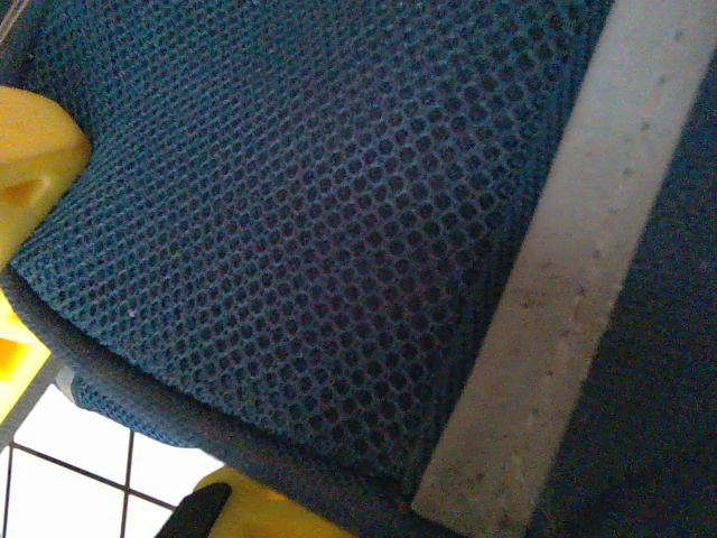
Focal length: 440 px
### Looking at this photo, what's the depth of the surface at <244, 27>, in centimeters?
7.2 cm

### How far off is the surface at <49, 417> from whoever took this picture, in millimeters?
284 mm

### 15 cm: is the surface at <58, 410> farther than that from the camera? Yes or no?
yes

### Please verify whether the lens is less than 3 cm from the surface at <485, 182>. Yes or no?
no

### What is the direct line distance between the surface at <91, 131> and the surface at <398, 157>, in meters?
0.056 m

